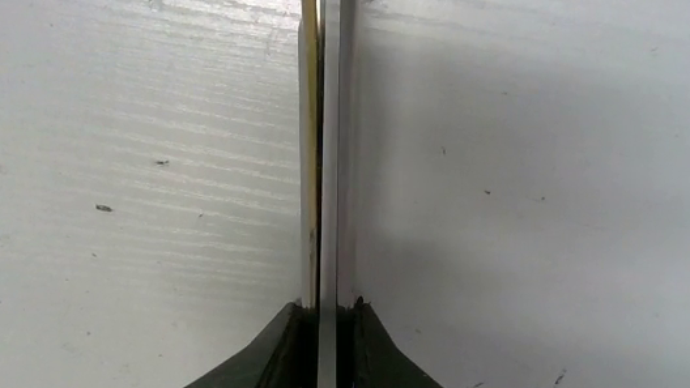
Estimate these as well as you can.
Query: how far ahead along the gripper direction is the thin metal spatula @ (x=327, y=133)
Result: 2.4 centimeters
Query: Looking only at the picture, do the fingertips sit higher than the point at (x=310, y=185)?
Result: no
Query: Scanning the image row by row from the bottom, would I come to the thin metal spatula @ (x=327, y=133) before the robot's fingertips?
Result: no
